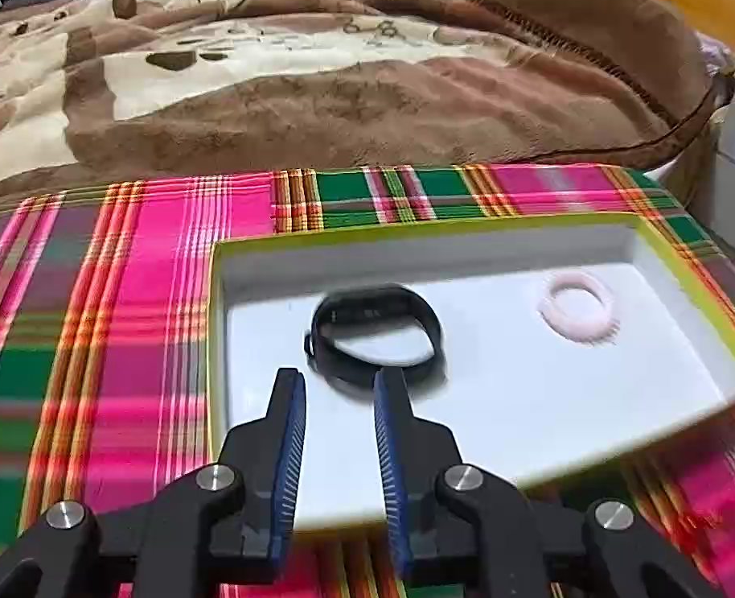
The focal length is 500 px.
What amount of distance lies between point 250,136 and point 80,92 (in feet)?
0.982

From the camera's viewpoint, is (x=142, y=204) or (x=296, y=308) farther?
(x=142, y=204)

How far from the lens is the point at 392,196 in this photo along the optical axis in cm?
34.8

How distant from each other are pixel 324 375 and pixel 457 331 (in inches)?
3.02

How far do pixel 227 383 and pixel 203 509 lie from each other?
163 mm

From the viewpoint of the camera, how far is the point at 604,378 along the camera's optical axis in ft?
0.810

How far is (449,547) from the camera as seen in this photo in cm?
7.0

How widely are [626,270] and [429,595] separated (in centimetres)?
25.1

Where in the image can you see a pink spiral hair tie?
(578, 309)

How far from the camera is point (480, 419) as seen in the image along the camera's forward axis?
0.742 feet

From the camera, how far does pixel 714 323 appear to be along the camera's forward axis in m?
0.247

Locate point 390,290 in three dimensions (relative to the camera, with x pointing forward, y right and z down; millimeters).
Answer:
(256, 12, -4)

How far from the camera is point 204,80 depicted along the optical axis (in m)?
0.600

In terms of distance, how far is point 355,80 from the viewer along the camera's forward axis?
635 mm

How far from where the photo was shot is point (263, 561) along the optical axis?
0.222 feet

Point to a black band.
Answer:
(373, 336)

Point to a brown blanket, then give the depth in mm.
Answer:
(268, 78), 609 mm

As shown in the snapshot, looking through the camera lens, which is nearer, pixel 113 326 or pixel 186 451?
pixel 186 451

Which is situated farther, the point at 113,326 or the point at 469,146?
the point at 469,146

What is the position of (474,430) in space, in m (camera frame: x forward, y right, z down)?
(0.222, 0.050, 0.061)
